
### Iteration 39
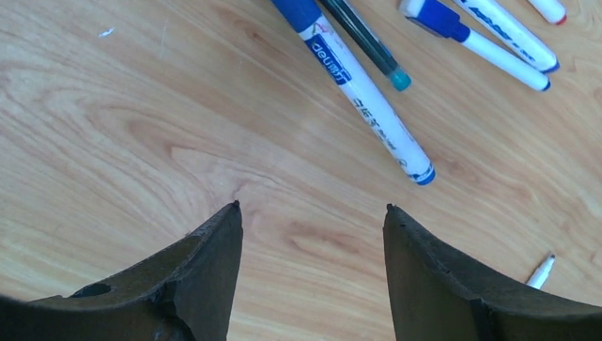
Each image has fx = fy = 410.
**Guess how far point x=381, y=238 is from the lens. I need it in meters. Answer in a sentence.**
Point x=381, y=238 is at a depth of 0.255 metres.

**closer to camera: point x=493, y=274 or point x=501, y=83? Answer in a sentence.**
In the comparison between point x=493, y=274 and point x=501, y=83, the closer to the camera is point x=493, y=274.

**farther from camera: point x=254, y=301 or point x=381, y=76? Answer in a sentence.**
For point x=254, y=301 versus point x=381, y=76, the deeper object is point x=254, y=301.

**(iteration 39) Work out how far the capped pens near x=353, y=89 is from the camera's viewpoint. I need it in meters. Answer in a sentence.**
The estimated depth of the capped pens near x=353, y=89 from the camera is 0.199 metres.


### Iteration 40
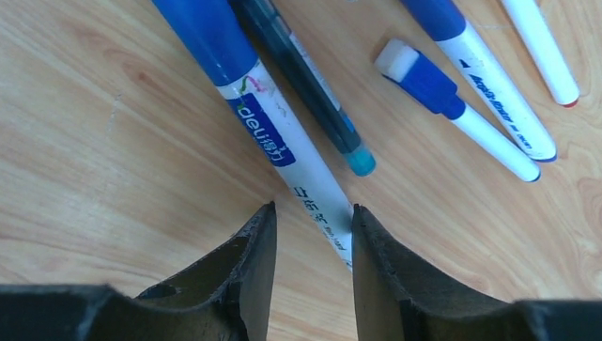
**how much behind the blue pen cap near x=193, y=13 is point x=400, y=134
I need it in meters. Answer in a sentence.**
Point x=400, y=134 is farther from the camera than the blue pen cap near x=193, y=13 by 0.058 metres.

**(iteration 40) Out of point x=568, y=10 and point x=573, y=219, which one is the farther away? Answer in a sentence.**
Between point x=568, y=10 and point x=573, y=219, the object deeper in the scene is point x=573, y=219.


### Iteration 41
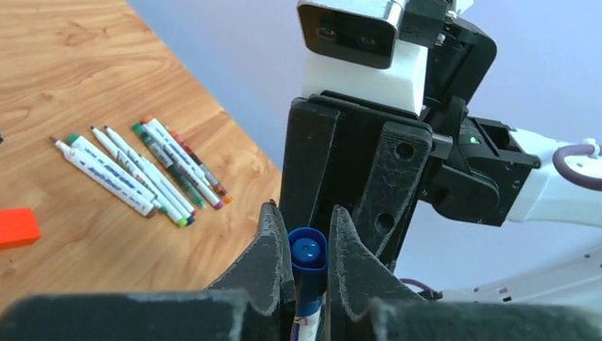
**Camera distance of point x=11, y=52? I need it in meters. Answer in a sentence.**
The camera is separated from point x=11, y=52 by 0.387 metres.

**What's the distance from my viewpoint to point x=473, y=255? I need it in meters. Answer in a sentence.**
The camera is separated from point x=473, y=255 by 0.726 metres.


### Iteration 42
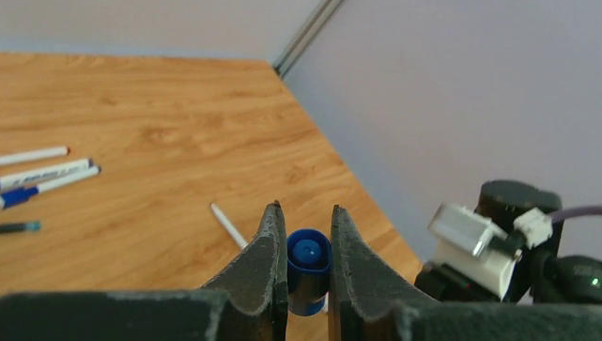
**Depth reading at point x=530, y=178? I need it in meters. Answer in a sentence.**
The camera sees point x=530, y=178 at a depth of 0.674 metres.

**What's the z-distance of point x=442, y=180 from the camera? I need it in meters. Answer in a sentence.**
The camera sees point x=442, y=180 at a depth of 0.764 metres.

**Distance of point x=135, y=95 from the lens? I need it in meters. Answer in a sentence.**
The distance from the camera to point x=135, y=95 is 0.587 metres.

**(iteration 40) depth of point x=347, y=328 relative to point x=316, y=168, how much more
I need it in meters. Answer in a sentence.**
Point x=347, y=328 is more remote from the camera than point x=316, y=168 by 0.071 metres.

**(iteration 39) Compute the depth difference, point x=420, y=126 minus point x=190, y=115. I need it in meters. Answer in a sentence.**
Point x=420, y=126 sits deeper in the scene than point x=190, y=115, by 0.035 metres.

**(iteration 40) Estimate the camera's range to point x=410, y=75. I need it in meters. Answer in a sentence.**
In camera coordinates, point x=410, y=75 has a depth of 0.132 metres.

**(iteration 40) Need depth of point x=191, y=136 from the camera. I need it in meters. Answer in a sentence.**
Point x=191, y=136 lies at roughly 0.128 metres from the camera.

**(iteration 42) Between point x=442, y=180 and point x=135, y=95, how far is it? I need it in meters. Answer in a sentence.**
Between point x=135, y=95 and point x=442, y=180, the distance is 0.551 metres.

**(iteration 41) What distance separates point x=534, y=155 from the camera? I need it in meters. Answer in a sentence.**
Seen from the camera, point x=534, y=155 lies at a depth of 0.286 metres.

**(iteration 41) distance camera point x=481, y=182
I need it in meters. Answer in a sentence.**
Point x=481, y=182 is at a depth of 0.263 metres.

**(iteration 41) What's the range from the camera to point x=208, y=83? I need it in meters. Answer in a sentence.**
In camera coordinates, point x=208, y=83 has a depth of 0.689 metres.

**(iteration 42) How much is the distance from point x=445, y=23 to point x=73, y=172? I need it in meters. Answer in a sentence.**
In the real scene, point x=445, y=23 and point x=73, y=172 are separated by 0.630 metres, point to point.

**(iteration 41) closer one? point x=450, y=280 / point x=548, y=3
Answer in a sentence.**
Of the two, point x=450, y=280 and point x=548, y=3, the one nearest the camera is point x=548, y=3.

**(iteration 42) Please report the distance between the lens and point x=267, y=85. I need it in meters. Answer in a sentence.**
The distance from the camera to point x=267, y=85 comes out to 0.824 metres.

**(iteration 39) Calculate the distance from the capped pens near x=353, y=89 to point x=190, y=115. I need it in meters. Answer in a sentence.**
The real-world distance between the capped pens near x=353, y=89 and point x=190, y=115 is approximately 0.080 metres.

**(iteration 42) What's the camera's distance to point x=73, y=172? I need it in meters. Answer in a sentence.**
Seen from the camera, point x=73, y=172 lies at a depth of 0.452 metres.

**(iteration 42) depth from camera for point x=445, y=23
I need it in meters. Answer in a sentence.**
From the lens, point x=445, y=23 is about 0.713 metres away.

